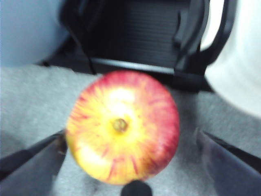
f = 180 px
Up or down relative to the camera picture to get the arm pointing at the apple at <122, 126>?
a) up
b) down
a
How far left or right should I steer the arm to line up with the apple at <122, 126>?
0.6 cm to the left.
